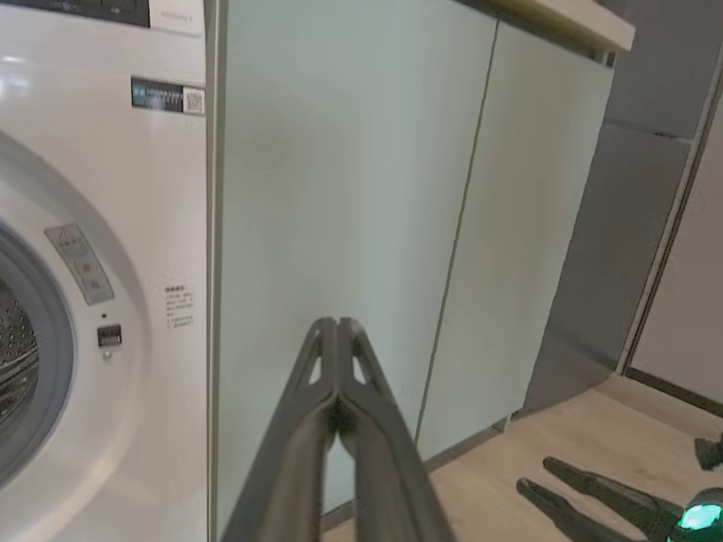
Question: How far into the scene is pixel (204, 201), counting from the camera? Answer in a sentence.
Answer: Pixel (204, 201) appears at a camera distance of 39.6 centimetres.

Question: Less than 160 centimetres between the lens and pixel (395, 344)? Yes or no?
Answer: yes

Question: how far away is pixel (278, 151) from pixel (173, 109)
Answer in a sentence.
Answer: distance from pixel (173, 109) to pixel (278, 151) is roughly 10.7 centimetres

Question: Find how much deeper pixel (278, 151) is than pixel (173, 109) in this image. Answer in a sentence.
Answer: Pixel (278, 151) is farther from the camera than pixel (173, 109) by 7.1 centimetres.

Question: Depth estimate for pixel (141, 50), please. Answer in a sentence.
Answer: The z-distance from the camera to pixel (141, 50) is 33.4 centimetres.

